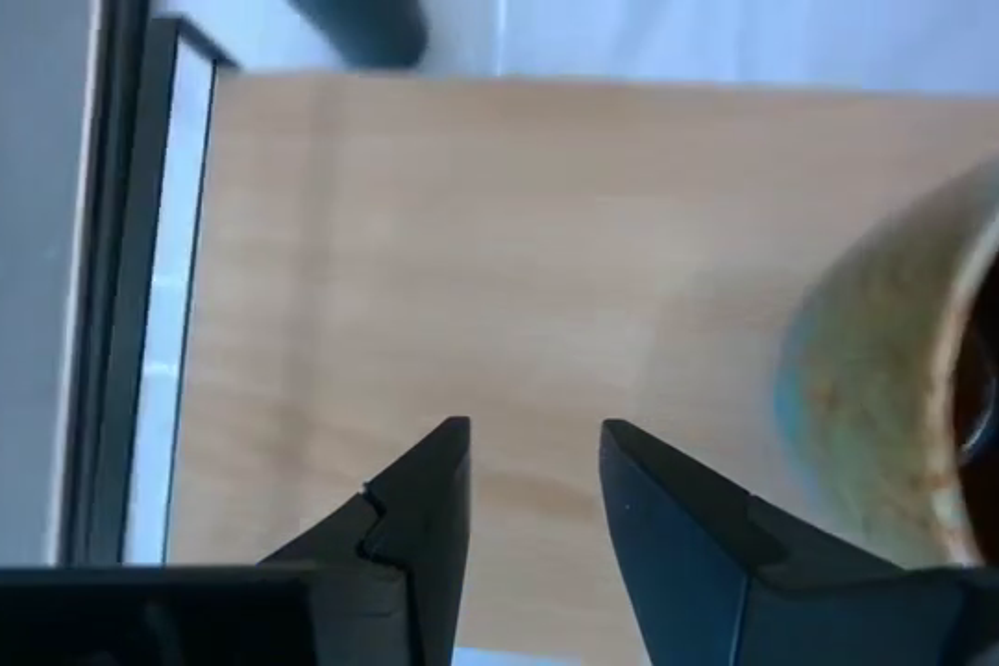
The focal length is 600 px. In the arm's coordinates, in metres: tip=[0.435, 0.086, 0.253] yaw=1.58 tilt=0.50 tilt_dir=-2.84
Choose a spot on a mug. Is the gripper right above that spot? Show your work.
Mug: at (968, 267)
Spot straight below the gripper: (556, 429)
Offset right in the image: about 0.059 m
Offset up in the image: about 0.024 m
Image right, in the arm's axes = (cos(yaw), sin(yaw)) = (cos(1.58), sin(1.58)) = (-0.009, 1.000)
Image up, in the arm's axes = (-sin(yaw), cos(yaw)) = (-1.000, -0.009)
Move = offset right * image right + offset up * image up = 0.059 * (-0.009, 1.000) + 0.024 * (-1.000, -0.009) = (-0.025, 0.059) m
Goal = tip + move = (0.435, 0.086) + (-0.025, 0.059) = (0.410, 0.145) m
Length of the move = sqrt((-0.025)^2 + 0.059^2) = 0.064 m
Lined up (within 0.02 m)? 0.064 >= 0.02, so no
